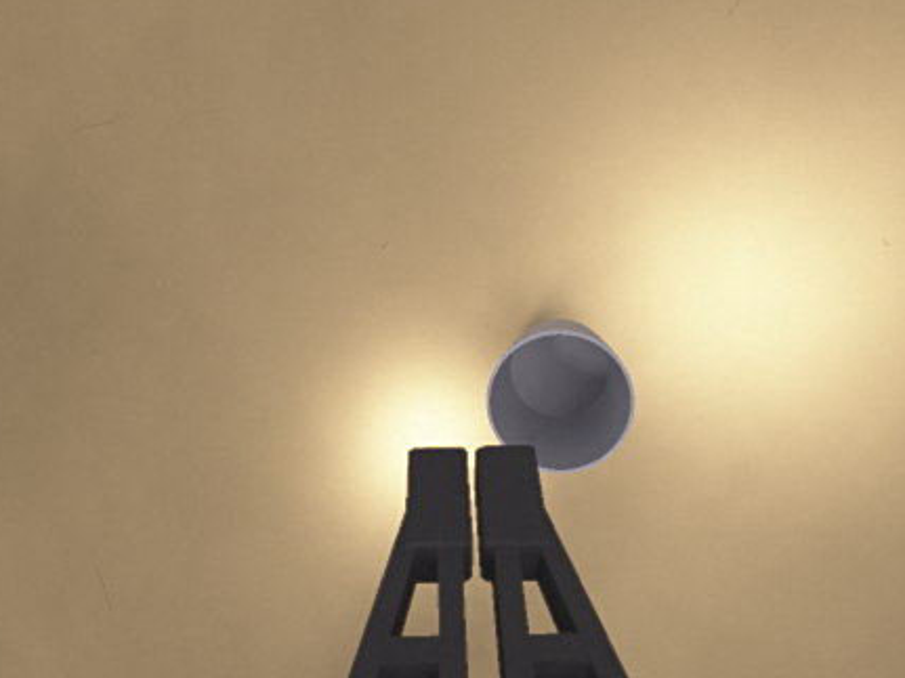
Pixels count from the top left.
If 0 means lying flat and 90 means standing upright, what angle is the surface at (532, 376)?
approximately 0°

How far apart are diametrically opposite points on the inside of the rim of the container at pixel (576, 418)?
approximately 1.7 inches

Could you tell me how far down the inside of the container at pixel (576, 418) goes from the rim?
approximately 2.5 inches

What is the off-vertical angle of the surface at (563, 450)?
approximately 1°

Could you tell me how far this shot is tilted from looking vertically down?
approximately 12°

